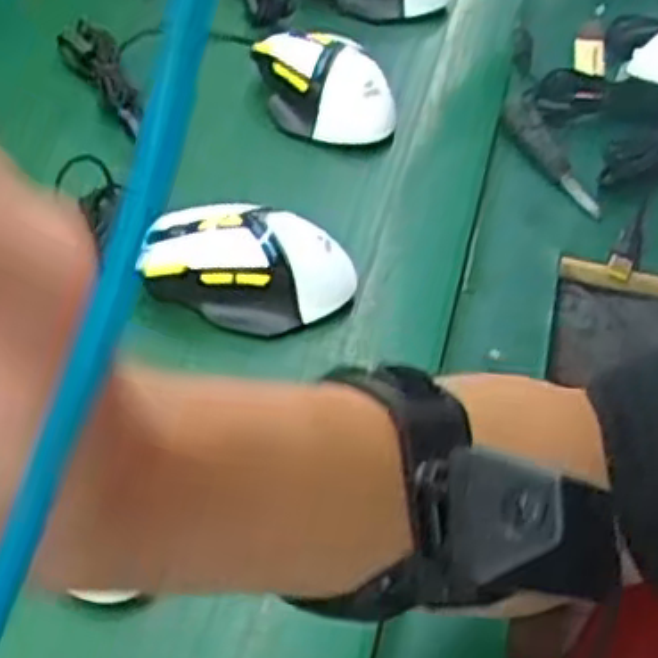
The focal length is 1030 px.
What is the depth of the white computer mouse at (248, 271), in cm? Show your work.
Endpoints: (144, 243), (355, 295)
Real size ~ 11.4 cm
Size in pixels = sqrt((355 - 144)**2 + (295 - 243)**2) = 217 px
Depth = focal length * real size / size in pixels = 1030 * 11.4 / 217 = 54.1 cm
